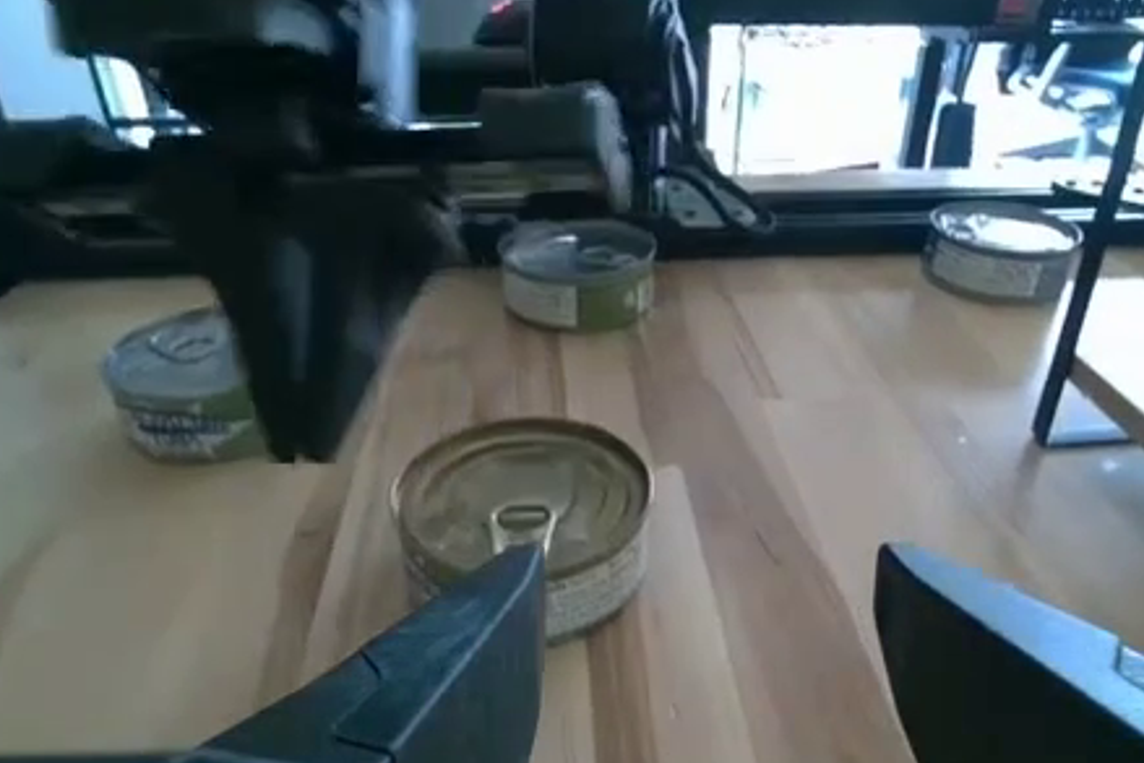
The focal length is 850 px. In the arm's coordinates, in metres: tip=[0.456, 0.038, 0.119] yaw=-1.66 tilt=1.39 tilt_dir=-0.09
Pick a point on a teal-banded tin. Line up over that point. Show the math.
Teal-banded tin: at (173, 376)
Going straight down, the gripper lands: below the picture
Offset right in the picture ~ -0.202 m
Offset up in the picture ~ 0.220 m
Picture right, in the arm's axes = (cos(yaw), sin(yaw)) = (cos(-1.66), sin(-1.66)) = (-0.089, -0.996)
Picture up, in the arm's axes = (-sin(yaw), cos(yaw)) = (0.996, -0.089)
Move = offset right * picture right + offset up * picture up = -0.202 * (-0.089, -0.996) + 0.220 * (0.996, -0.089) = (0.237, 0.182) m
Target = tip + move = (0.456, 0.038) + (0.237, 0.182) = (0.693, 0.220) m
Length of the move = sqrt(0.237**2 + 0.182**2) = 0.299 m
Lined up already (within 0.02 m)? 0.299 >= 0.02, so no
